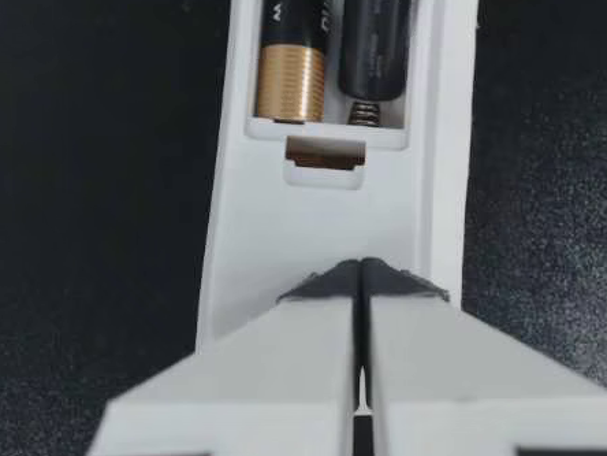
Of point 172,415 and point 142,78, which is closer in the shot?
point 172,415

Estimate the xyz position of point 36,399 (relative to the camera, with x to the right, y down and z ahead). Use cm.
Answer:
(-5.7, 3.7, 19.2)

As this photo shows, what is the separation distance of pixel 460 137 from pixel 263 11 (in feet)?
0.160

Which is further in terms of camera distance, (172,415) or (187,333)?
(187,333)

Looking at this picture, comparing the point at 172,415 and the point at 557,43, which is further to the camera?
the point at 557,43

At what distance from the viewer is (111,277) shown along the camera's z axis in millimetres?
193

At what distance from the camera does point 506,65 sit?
19.2 cm

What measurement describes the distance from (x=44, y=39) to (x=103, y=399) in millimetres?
80

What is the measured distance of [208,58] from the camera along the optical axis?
196 mm

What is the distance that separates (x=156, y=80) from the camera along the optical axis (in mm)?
196

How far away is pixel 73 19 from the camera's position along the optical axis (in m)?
0.198

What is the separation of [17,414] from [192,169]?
0.211 ft

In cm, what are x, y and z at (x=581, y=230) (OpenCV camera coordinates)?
(6.1, 0.1, 18.8)

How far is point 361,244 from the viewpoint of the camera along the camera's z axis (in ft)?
0.530

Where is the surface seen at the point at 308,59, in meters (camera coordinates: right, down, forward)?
(0.001, -0.033, 0.173)

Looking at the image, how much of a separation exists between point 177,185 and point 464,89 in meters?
0.066

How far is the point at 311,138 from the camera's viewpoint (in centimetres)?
17.0

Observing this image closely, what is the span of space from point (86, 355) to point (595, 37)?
13.2 cm

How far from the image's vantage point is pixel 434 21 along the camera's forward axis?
0.174m

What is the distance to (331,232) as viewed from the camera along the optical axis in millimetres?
162

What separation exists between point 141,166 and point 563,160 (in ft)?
0.305
